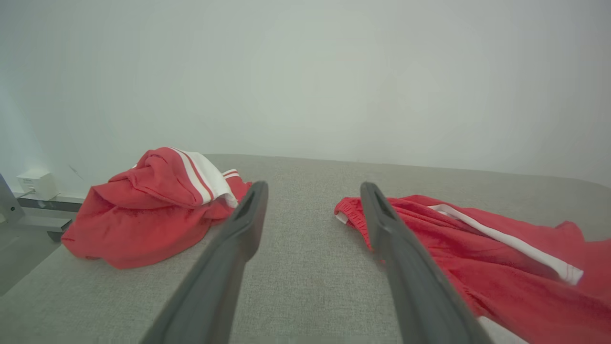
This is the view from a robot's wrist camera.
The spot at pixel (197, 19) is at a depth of 54.4 cm.
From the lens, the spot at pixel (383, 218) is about 8.3 cm away.
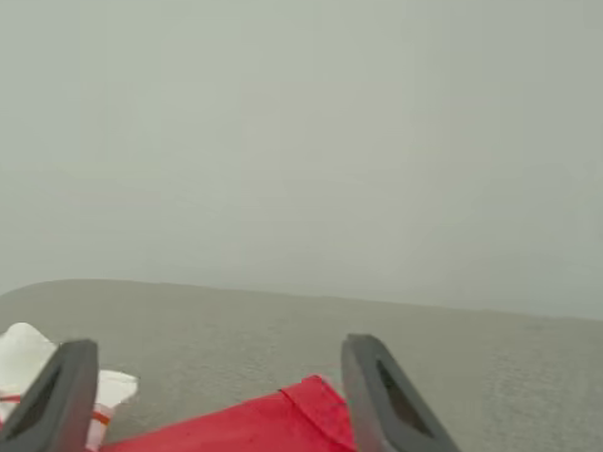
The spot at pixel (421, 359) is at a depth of 36.9 cm.
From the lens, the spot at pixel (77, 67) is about 71.7 cm away.
